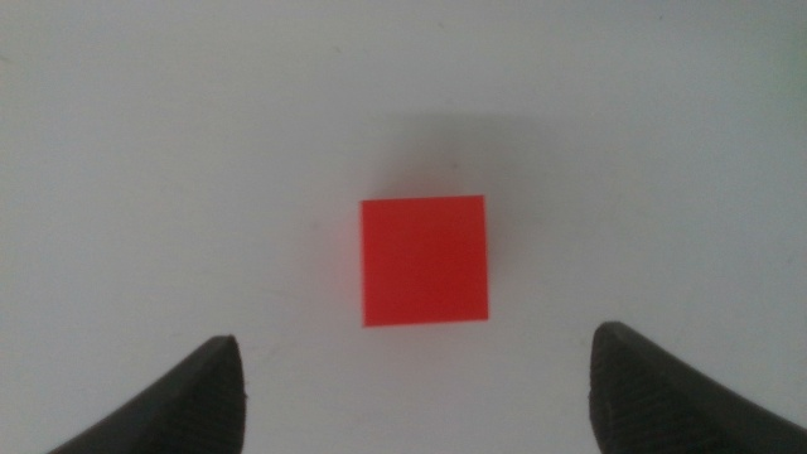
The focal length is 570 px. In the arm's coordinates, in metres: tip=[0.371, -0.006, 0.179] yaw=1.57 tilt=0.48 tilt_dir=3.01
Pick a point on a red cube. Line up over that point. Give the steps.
Red cube: pixel (425, 260)
Going straight down, the gripper lands at: (401, 327)
Offset right in the image ≈ 0.010 m
Offset up in the image ≈ 0.026 m
Image right, in the arm's axes = (cos(yaw), sin(yaw)) = (cos(1.57), sin(1.57)) = (0.001, 1.000)
Image up, in the arm's axes = (-sin(yaw), cos(yaw)) = (-1.000, 0.001)
Move = offset right · image right + offset up · image up = 0.010 · (0.001, 1.000) + 0.026 · (-1.000, 0.001) = (-0.026, 0.010) m
Goal = tip + move = (0.371, -0.006) + (-0.026, 0.010) = (0.345, 0.004) m
Distance to move = √((-0.026)² + 0.010²) = 0.028 m
Lined up before moving (within 0.02 m)? 0.028 ≥ 0.02, so no
